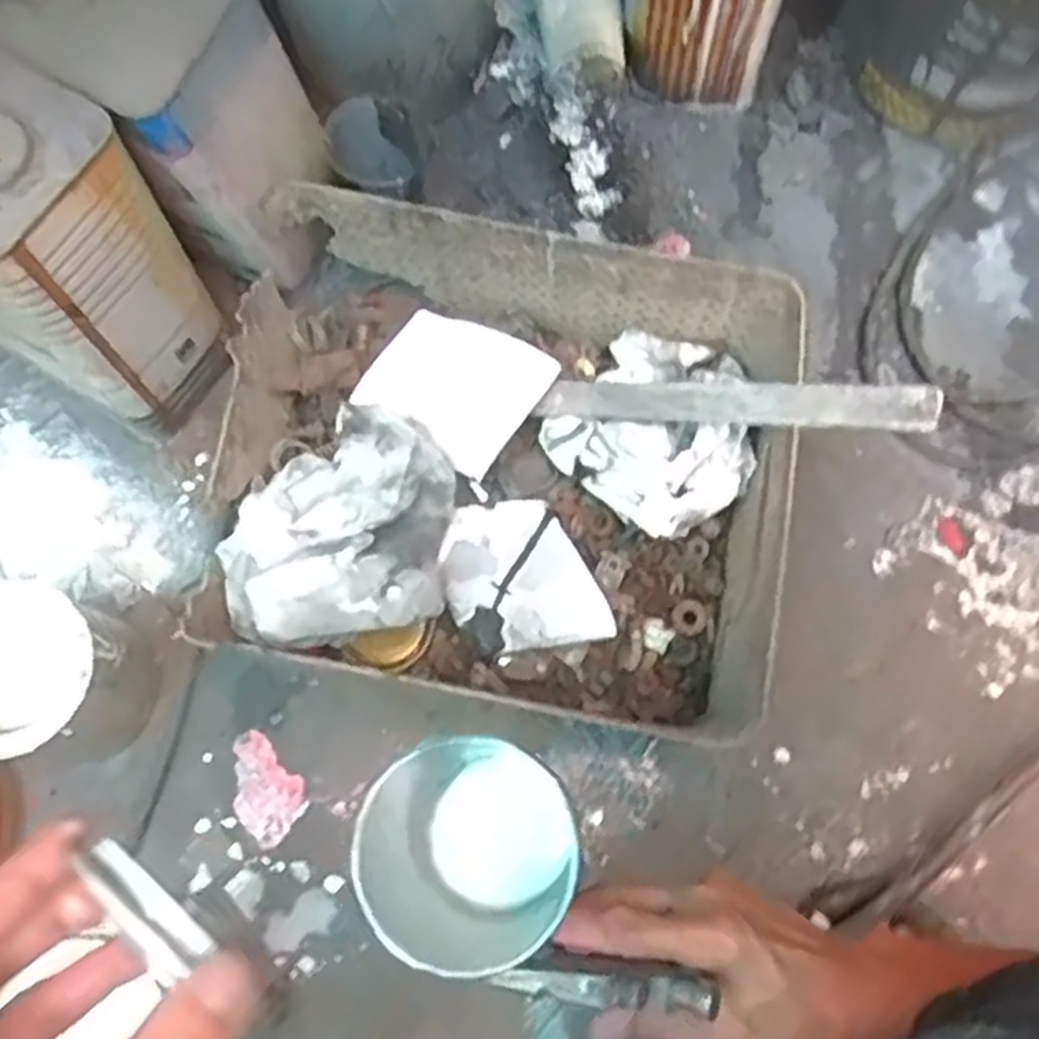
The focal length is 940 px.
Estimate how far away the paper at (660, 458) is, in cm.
63.2
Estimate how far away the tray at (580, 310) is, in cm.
62.2
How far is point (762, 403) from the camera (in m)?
0.574
